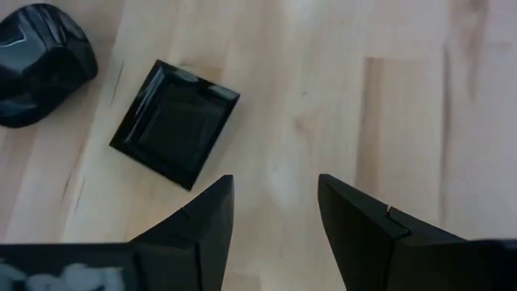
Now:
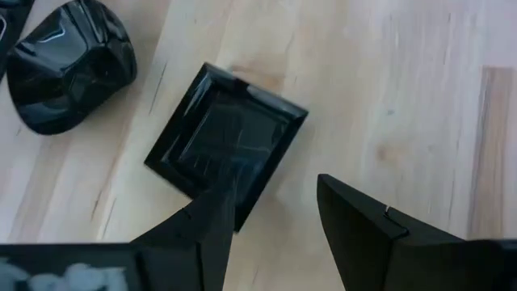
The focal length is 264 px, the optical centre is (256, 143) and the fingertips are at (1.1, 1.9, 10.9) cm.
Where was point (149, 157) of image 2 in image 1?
[114, 140]
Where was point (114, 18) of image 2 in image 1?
[72, 21]
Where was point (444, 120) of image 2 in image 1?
[340, 98]
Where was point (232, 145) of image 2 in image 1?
[183, 126]
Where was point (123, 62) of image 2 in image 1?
[82, 60]
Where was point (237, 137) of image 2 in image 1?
[186, 119]
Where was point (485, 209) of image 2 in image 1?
[367, 161]
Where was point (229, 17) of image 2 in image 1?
[177, 19]
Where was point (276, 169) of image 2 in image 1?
[216, 142]
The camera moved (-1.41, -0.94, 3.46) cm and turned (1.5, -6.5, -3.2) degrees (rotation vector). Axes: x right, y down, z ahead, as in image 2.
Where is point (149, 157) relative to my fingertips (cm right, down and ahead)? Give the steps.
Match in image 1: (114, 140)
Lens distortion: small
With the camera's turn undone = (114, 140) rotated by (-1.5, 6.5, 3.2) degrees = (151, 140)
Shift in y = 140 - 157 = -17 px
Pixels from centre = 140 - 143 = -3 px
Depth = (focal length * move down - pixels from centre * move ahead) / shift = (264 * (-0.94) - (-3) * 3.46) / (-17) = (-248.16 - (-10.38)) / (-17) = -237.78 / (-17) = 14.0 cm
Right of the camera = (x - centre x) * depth / focal length = (149 - 256) * 14.0 / 264 = -5.7 cm
Down from the camera = (y - centre y) * depth / focal length = (157 - 143) * 14.0 / 264 = 0.7 cm
From the fingertips = (right, down, depth) - fingertips = (-5.7, 0.7, 14.0) - (1.1, 1.9, 10.9) = (-6.8, -1.2, 3.1) cm
Would closing now pinch that exact spot? no
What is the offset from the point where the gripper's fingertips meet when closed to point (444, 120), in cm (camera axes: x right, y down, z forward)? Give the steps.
Match in image 1: (340, 98)
Lens distortion: small
With the camera's turn undone = (340, 98) rotated by (-1.5, 6.5, 3.2) degrees = (376, 109)
Shift in x = 376 - 444 = -68 px
Pixels from centre = 376 - 256 = 120 px
Depth = (focal length * move right - pixels from centre * move ahead) / shift = (264 * (-1.41) - 120 * 3.46) / (-68) = (-372.24 - 415.2) / (-68) = -787.44 / (-68) = 11.6 cm
Right of the camera = (x - centre x) * depth / focal length = (444 - 256) * 11.6 / 264 = 8.3 cm
Down from the camera = (y - centre y) * depth / focal length = (120 - 143) * 11.6 / 264 = -1.0 cm
From the fingertips = (right, down, depth) - fingertips = (8.3, -1.0, 11.6) - (1.1, 1.9, 10.9) = (7.2, -2.9, 0.7) cm
Would closing now pinch that exact spot? no
